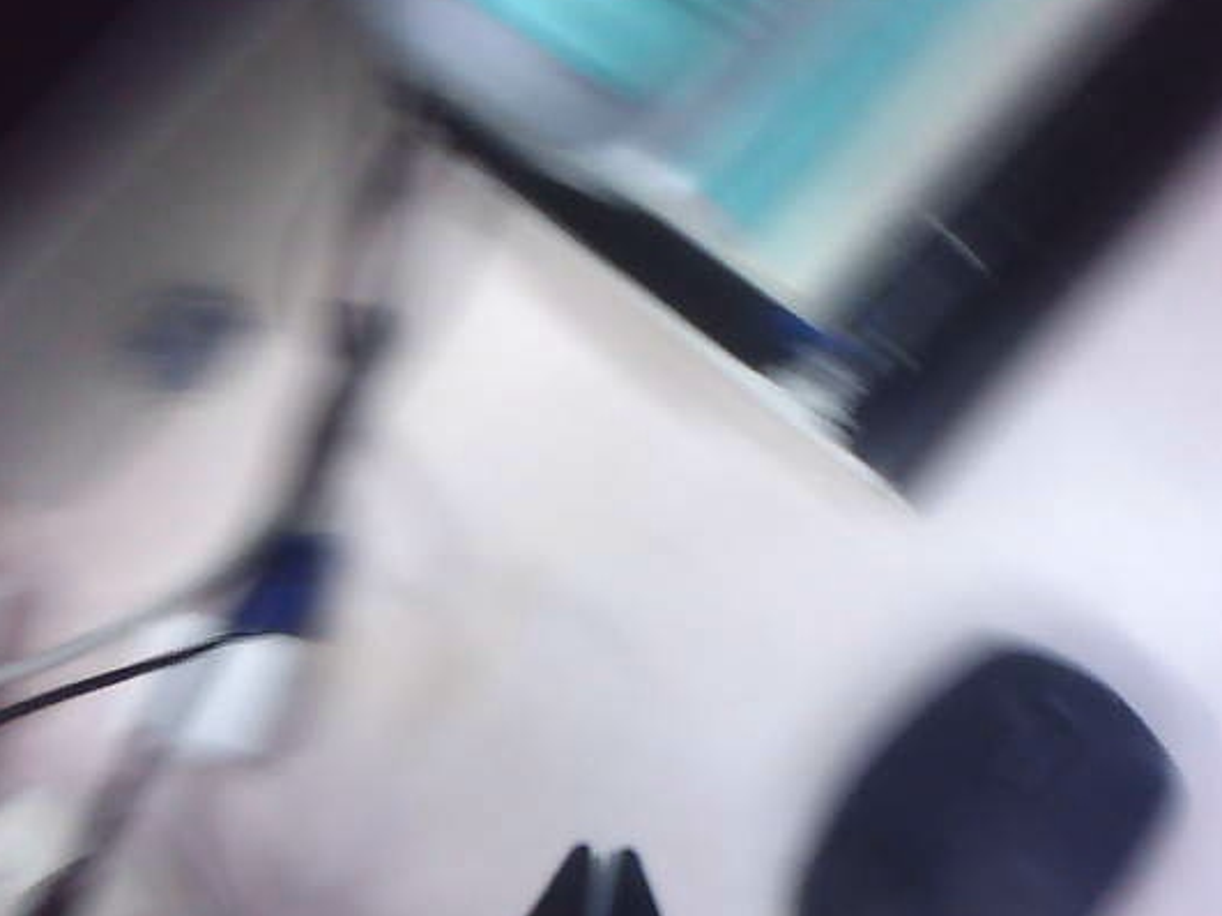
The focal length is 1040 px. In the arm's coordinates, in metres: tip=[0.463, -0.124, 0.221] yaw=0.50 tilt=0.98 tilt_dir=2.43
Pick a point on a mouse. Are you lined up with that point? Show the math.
Mouse: at (988, 827)
Where the gripper would land, going straight down: (995, 879)
Gap right in the image ≈ -0.001 m
Gap up in the image ≈ 0.010 m
Image right, in the arm's axes = (cos(yaw), sin(yaw)) = (cos(0.50), sin(0.50)) = (0.878, 0.479)
Image up, in the arm's axes = (-sin(yaw), cos(yaw)) = (-0.479, 0.878)
Move = gap right · image right + gap up · image up = -0.001 · (0.878, 0.479) + 0.010 · (-0.479, 0.878) = (-0.006, 0.008) m
Goal = tip + move = (0.463, -0.124) + (-0.006, 0.008) = (0.457, -0.116) m
Distance to move = √((-0.006)² + 0.008²) = 0.010 m
Lined up (within 0.02 m)? 0.010 < 0.02, so yes
